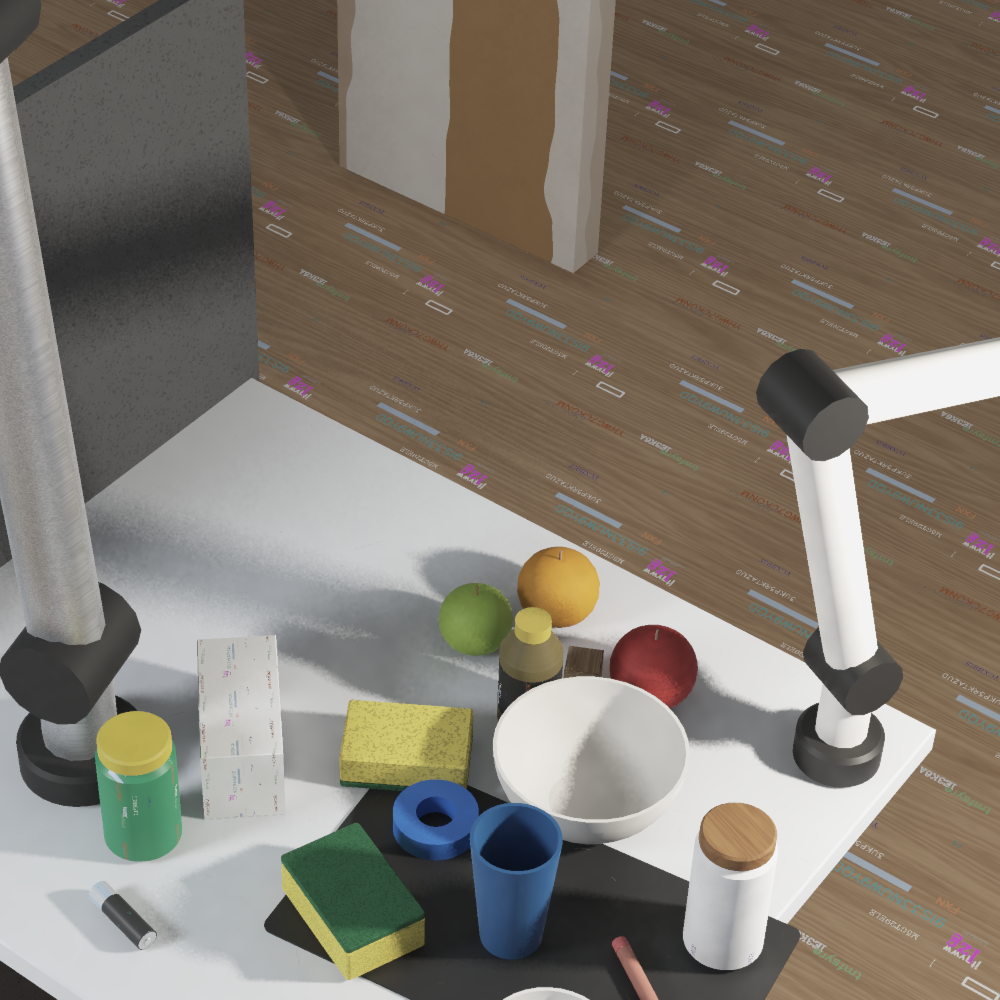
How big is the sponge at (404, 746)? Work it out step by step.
True span: about 10.5 cm
Edges: (342, 742), (470, 752)
Span in the image = sqrt((470 - 342)^2 + (752 - 742)^2) = 128 px
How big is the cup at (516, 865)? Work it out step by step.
True span: about 12.5 cm
Edges: (516, 803), (516, 958)
Span in the image = 958 - 803 = 155 px
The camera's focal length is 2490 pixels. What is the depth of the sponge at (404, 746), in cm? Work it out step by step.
Distance = focal length * true span / span in the image = 2490 * 10.5 / 128 = 204.3 cm
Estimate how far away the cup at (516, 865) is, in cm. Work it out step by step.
Distance = focal length * true span / span in the image = 2490 * 12.5 / 155 = 200.8 cm
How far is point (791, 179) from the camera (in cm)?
399.6
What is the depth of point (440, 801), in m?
2.013
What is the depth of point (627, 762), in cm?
205.3
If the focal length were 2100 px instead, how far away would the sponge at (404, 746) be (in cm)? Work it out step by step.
Distance = focal length * true span / span in the image = 2100 * 10.5 / 128 = 172.3 cm
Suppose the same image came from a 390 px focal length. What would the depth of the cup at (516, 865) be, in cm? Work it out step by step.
Distance = focal length * true span / span in the image = 390 * 12.5 / 155 = 31.5 cm
